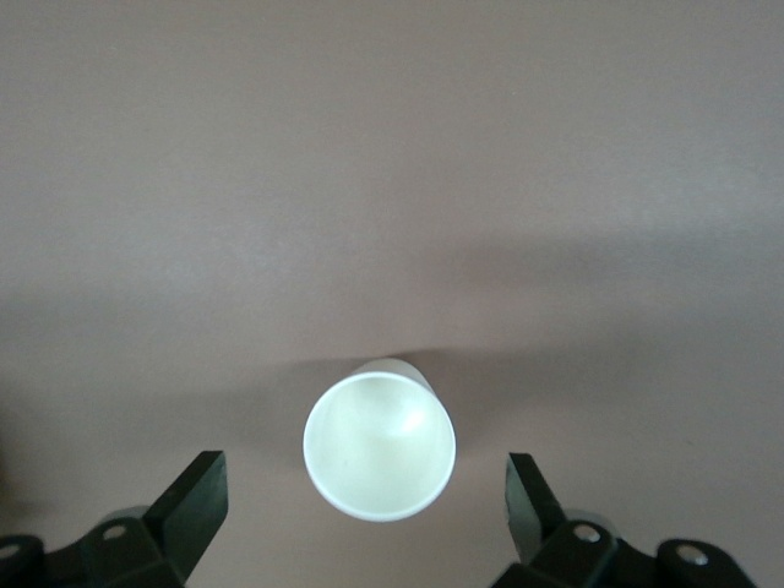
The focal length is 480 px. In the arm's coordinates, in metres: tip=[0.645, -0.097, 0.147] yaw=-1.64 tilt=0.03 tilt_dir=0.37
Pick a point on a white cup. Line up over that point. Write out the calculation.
White cup: pixel (380, 434)
Going straight down, the gripper lands at: (384, 380)
Offset right in the picture ≈ -0.004 m
Offset up in the picture ≈ -0.037 m
Picture right, in the arm's axes = (cos(yaw), sin(yaw)) = (cos(-1.64), sin(-1.64)) = (-0.069, -0.998)
Picture up, in the arm's axes = (-sin(yaw), cos(yaw)) = (0.998, -0.069)
Move = offset right × picture right + offset up × picture up = -0.004 × (-0.069, -0.998) + (-0.037) × (0.998, -0.069) = (-0.037, 0.007) m
Target = tip + move = (0.645, -0.097) + (-0.037, 0.007) = (0.608, -0.090) m
Distance to move = √((-0.037)² + 0.007²) = 0.038 m
Already lined up (within 0.02 m)? 0.038 ≥ 0.02, so no
